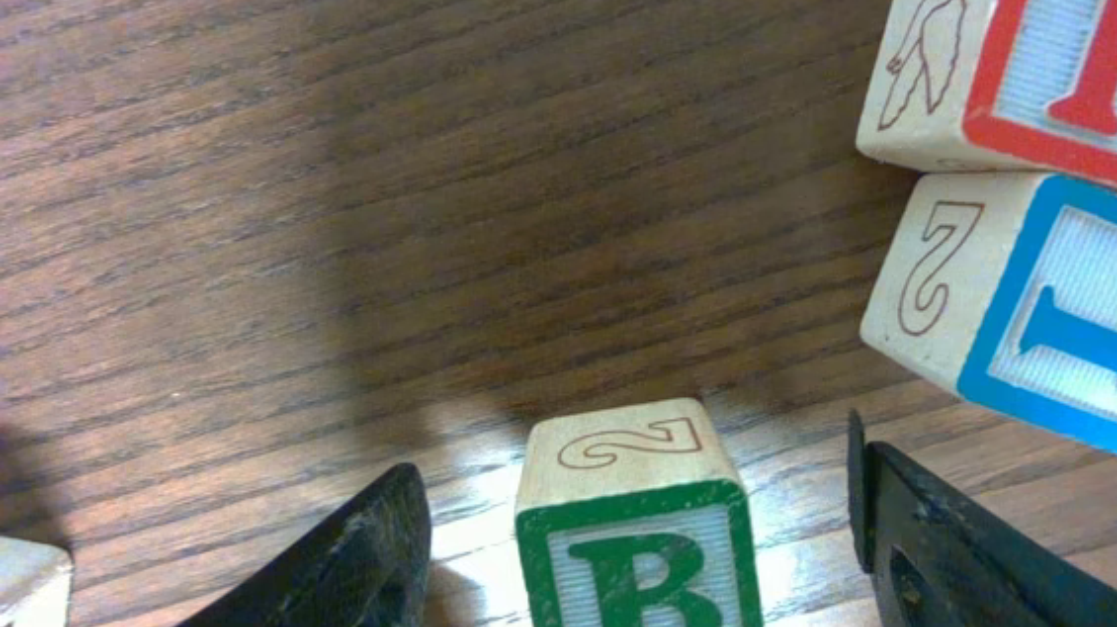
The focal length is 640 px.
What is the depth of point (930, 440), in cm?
11.6
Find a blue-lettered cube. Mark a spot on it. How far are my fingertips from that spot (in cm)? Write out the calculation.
Where the fingertips would meet: at (625, 516), depth ≈ 9.5 cm
Blue-lettered cube: at (1052, 301), depth ≈ 8.0 cm
Ahead = object depth − fingertip depth = 8.0 − 9.5 = -1.5 cm
Right of the fingertips ≈ 5.4 cm
Down from the fingertips ≈ -3.2 cm
Total distance = √(ahead² + right² + down²) = √((-1.5)² + 5.4² + (-3.2)²) = 6.5 cm
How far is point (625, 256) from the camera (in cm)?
10.8
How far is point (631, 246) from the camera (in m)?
0.108
